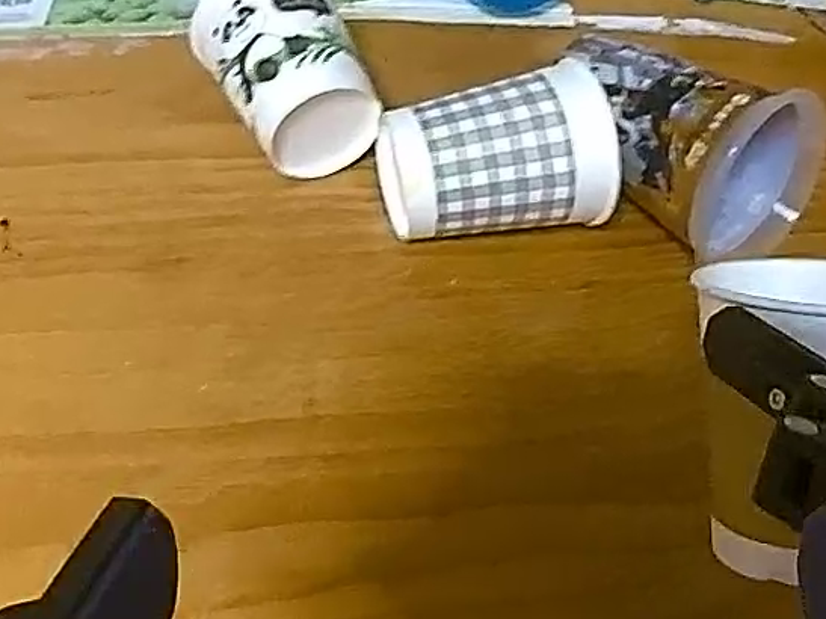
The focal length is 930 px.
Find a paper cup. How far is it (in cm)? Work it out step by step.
Pixel: (271, 40)
Endpoints: (231, 102), (346, 33)
Size in the image = sqrt((346 - 231)^2 + (102 - 33)^2) = 134 px
Physical size: about 5.9 cm
Depth = focal length * physical size / size in the image = 930 * 5.9 / 134 = 40.9 cm
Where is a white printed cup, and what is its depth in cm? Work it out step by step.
Pixel: (506, 156)
Endpoints: (376, 160), (616, 138)
Size in the image = sqrt((616 - 376)^2 + (160 - 138)^2) = 241 px
Physical size: about 9.6 cm
Depth = focal length * physical size / size in the image = 930 * 9.6 / 241 = 37.0 cm
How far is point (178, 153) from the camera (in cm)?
41.3
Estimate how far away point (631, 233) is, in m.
0.421
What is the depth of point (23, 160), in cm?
39.4
